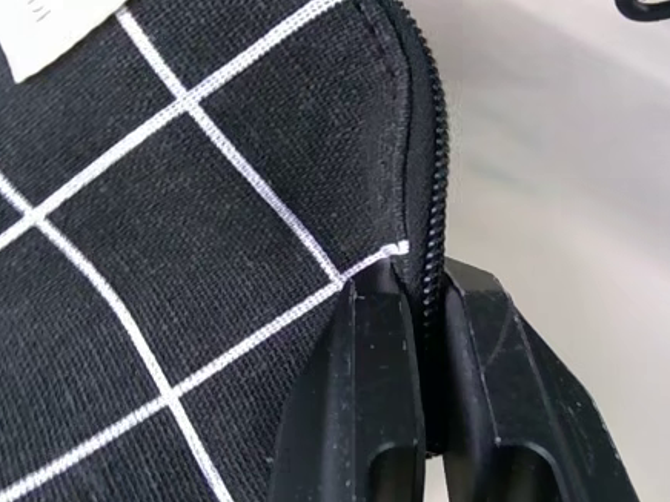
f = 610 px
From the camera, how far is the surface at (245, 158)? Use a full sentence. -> The estimated depth of the surface at (245, 158) from the camera is 10.6 centimeters.
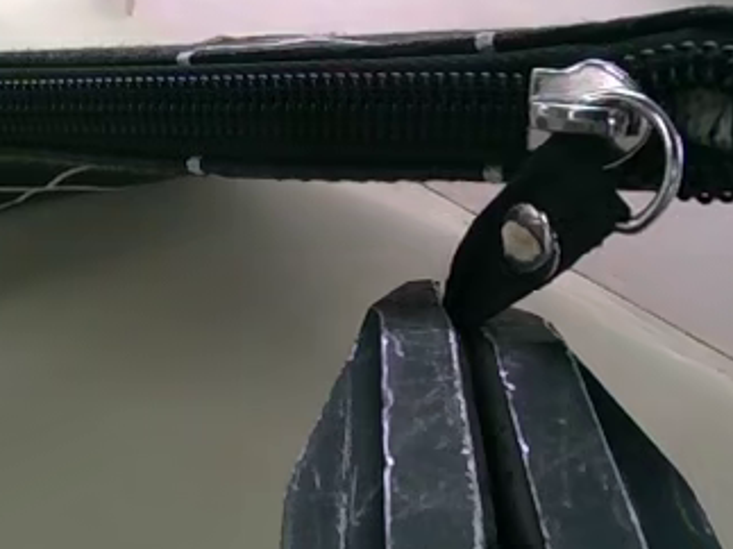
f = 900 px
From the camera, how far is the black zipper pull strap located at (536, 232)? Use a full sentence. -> The estimated depth of the black zipper pull strap located at (536, 232) from the camera is 8.2 centimeters.
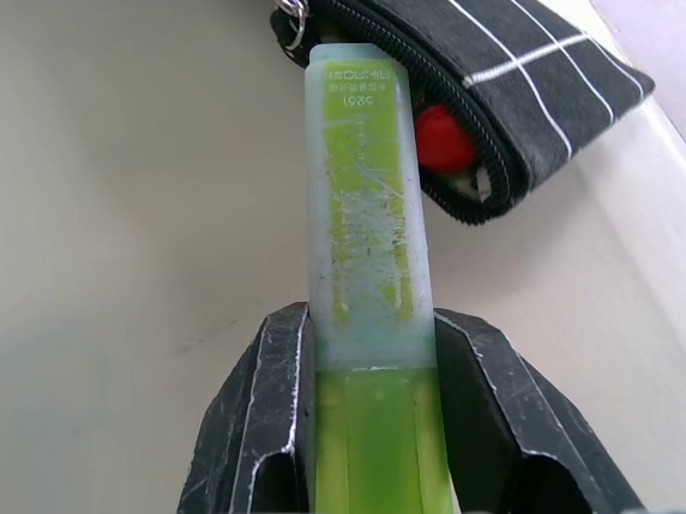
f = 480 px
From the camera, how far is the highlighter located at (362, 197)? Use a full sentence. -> The estimated depth of the highlighter located at (362, 197) from the camera is 9.7 centimeters.
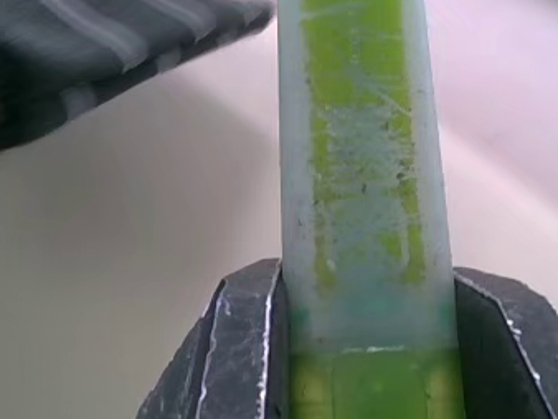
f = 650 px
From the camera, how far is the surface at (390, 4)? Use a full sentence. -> The estimated depth of the surface at (390, 4) from the camera is 10.3 centimeters.
